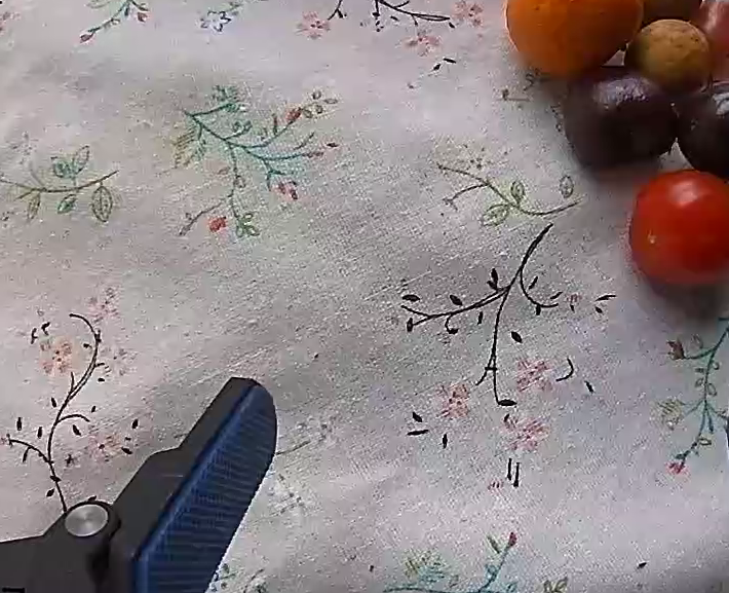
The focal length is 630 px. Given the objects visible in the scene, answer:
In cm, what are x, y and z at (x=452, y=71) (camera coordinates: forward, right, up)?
(17.4, 2.4, 6.5)

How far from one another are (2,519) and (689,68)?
0.760 feet

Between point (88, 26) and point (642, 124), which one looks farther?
point (88, 26)

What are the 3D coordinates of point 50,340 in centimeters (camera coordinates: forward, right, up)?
(16.1, -8.8, -1.4)

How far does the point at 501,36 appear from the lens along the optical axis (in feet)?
0.578

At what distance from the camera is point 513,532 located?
149mm

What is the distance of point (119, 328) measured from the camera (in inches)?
6.36

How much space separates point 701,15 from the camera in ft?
0.536

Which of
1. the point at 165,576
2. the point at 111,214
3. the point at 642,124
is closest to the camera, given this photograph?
the point at 165,576

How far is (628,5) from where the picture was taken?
0.466 feet

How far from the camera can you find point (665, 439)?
0.501 feet

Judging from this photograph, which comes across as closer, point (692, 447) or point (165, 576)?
point (165, 576)

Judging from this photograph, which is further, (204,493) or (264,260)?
(264,260)

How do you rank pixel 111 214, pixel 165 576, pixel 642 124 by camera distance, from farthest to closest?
1. pixel 111 214
2. pixel 642 124
3. pixel 165 576

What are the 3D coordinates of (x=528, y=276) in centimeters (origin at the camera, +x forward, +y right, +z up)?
(15.9, 4.2, 0.5)

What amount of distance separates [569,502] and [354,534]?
2.14 inches

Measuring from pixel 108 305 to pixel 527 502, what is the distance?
0.393 feet

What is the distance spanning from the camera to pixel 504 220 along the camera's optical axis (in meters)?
0.160

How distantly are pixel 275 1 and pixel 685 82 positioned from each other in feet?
0.410

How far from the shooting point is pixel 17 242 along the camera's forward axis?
0.166 meters

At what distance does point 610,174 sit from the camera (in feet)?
0.531

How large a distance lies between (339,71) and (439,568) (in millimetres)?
135

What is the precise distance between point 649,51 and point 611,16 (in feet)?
0.064
